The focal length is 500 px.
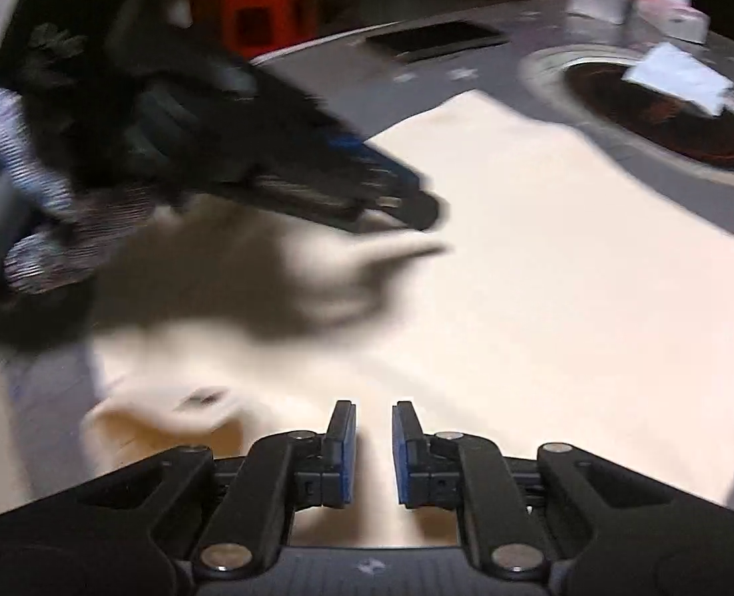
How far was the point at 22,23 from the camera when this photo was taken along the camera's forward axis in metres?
0.095

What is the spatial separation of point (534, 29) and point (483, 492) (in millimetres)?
661

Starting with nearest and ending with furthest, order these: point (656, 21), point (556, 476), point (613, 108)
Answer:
point (556, 476) < point (613, 108) < point (656, 21)

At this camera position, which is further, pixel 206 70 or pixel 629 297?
pixel 629 297

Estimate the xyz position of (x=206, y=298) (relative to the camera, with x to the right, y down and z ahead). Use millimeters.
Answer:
(-79, 0, 233)

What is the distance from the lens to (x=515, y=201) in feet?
0.907

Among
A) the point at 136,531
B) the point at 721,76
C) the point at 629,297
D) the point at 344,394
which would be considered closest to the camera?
the point at 136,531

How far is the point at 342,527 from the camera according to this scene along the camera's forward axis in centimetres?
15.8

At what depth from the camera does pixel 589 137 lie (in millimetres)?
354

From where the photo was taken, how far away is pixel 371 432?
0.601 feet

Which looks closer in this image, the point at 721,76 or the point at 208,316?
the point at 208,316

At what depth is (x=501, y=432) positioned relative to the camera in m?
0.180

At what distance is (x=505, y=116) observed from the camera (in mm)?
342

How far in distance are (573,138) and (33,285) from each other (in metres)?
0.336

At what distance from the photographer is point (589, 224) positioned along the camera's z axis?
262 mm

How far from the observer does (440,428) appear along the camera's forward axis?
0.601ft

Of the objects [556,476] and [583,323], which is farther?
[583,323]

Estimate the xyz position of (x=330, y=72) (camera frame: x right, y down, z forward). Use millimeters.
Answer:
(-36, -215, 438)

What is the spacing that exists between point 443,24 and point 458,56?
10.1 cm

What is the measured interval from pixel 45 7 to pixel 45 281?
110 mm

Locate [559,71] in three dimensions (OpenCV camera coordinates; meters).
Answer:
(0.206, -0.242, 0.460)

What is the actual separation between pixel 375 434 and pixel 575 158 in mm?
234

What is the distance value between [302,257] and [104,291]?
0.364 feet
